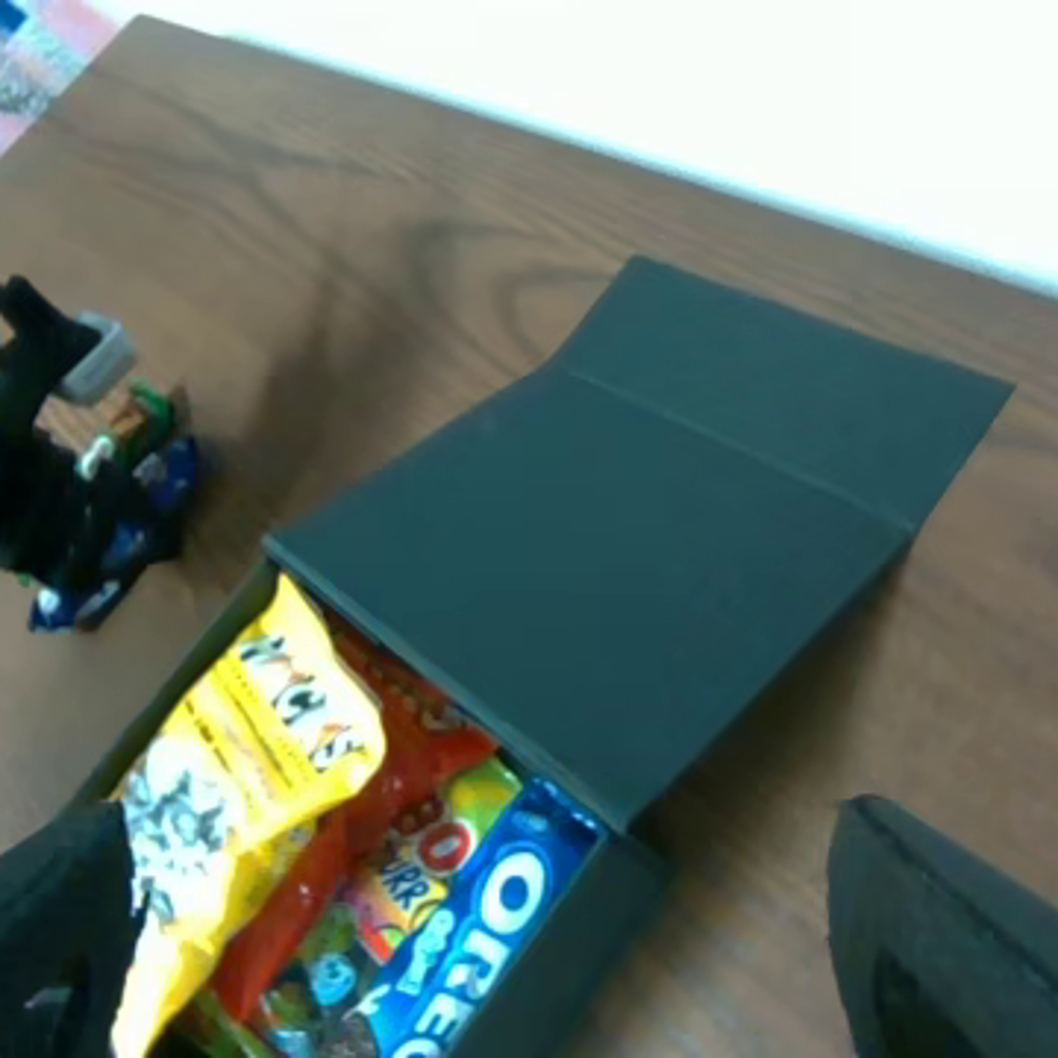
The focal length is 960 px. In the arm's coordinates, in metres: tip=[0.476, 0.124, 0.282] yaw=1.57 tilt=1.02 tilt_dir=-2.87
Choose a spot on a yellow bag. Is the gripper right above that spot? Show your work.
Yellow bag: pixel (263, 753)
Going straight down, the gripper lands at: (808, 1025)
Error right in the image ≈ -0.172 m
Error up in the image ≈ 0.090 m
Image right, in the arm's axes = (cos(yaw), sin(yaw)) = (cos(1.57), sin(1.57)) = (0.001, 1.000)
Image up, in the arm's axes = (-sin(yaw), cos(yaw)) = (-1.000, 0.001)
Move = error right * image right + error up * image up = -0.172 * (0.001, 1.000) + 0.090 * (-1.000, 0.001) = (-0.090, -0.172) m
Goal = tip + move = (0.476, 0.124) + (-0.090, -0.172) = (0.386, -0.048) m
Distance to move = sqrt((-0.090)^2 + (-0.172)^2) = 0.194 m
Lined up (within 0.02 m)? 0.194 >= 0.02, so no
